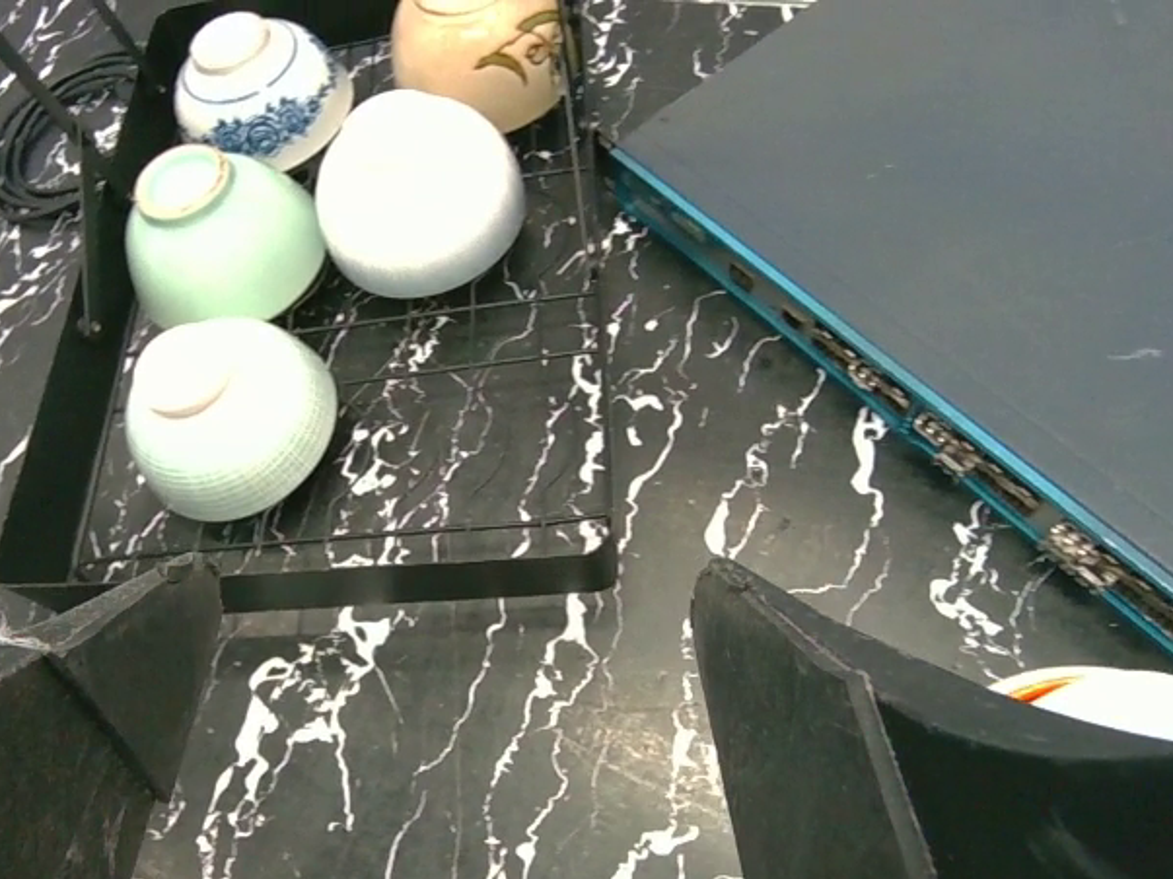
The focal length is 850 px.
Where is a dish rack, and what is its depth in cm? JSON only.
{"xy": [448, 506], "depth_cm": 43.2}
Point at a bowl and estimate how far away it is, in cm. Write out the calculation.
Position in the image: (421, 193)
Edges: (381, 93), (452, 289)
Size in pixels = √((452 − 381)² + (289 − 93)²) = 208 px
Real size ≈ 10.6 cm
Depth = focal length × real size / size in pixels = 850 × 10.6 / 208 = 43.3 cm
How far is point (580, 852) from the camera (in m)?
0.349
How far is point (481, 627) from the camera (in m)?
0.401
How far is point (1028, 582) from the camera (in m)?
0.358
